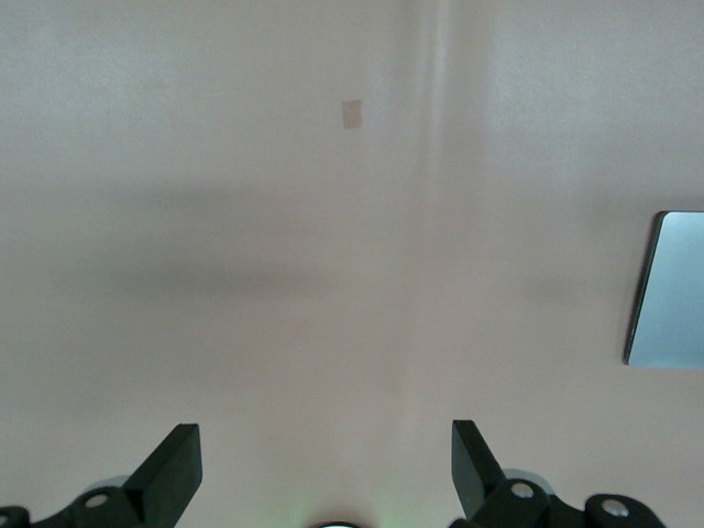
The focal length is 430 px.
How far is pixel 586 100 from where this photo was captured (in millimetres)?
474

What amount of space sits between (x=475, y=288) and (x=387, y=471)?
310 millimetres

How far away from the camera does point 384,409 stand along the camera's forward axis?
23.64 inches

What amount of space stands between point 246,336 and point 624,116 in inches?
20.77

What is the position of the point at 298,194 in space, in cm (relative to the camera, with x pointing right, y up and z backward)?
(-6.8, 8.9, -50.9)

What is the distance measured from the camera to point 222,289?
0.55 m

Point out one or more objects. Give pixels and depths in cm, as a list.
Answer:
- laptop (671, 290): 53.5 cm

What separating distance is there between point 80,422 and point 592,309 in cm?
73.0

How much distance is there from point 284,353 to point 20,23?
1.562 feet

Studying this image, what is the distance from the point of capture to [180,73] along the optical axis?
0.47 metres

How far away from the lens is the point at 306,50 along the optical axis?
46.1 centimetres

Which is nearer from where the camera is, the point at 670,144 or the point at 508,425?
the point at 670,144

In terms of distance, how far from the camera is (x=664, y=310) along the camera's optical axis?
0.54m

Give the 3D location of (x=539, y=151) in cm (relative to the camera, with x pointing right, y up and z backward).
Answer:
(21.3, 13.6, -49.1)

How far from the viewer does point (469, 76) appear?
0.47m

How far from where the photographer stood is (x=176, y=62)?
466 millimetres

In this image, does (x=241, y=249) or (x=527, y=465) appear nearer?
(x=241, y=249)

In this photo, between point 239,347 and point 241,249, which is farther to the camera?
point 239,347
